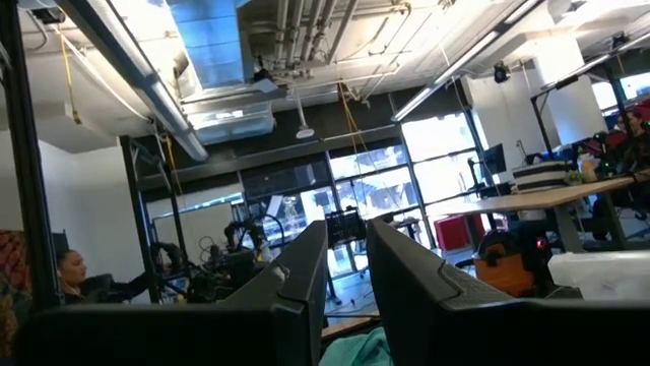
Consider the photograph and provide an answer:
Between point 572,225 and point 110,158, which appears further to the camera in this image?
point 110,158

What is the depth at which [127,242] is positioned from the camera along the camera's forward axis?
385.7cm

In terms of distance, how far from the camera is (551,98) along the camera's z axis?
14.082 ft

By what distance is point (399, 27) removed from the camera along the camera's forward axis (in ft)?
12.662

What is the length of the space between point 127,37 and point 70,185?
8.757ft

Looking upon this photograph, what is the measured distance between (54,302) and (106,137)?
397.8 cm

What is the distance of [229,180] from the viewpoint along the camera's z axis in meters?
4.962

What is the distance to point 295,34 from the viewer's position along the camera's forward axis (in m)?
3.503

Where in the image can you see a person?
[70,269]

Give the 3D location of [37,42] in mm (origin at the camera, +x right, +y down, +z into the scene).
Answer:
(-2350, -1150, 2694)

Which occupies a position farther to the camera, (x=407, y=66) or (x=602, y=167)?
(x=407, y=66)

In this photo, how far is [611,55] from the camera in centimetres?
406.5

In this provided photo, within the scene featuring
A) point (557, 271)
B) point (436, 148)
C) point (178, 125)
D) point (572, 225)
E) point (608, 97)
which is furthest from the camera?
point (436, 148)

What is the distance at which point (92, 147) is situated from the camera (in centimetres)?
413.0

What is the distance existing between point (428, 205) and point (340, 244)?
1.492 m

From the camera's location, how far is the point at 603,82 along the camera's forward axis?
3.934m

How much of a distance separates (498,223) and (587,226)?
0.801 m

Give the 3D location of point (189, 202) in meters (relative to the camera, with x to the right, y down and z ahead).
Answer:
(-1.961, 0.304, 4.861)
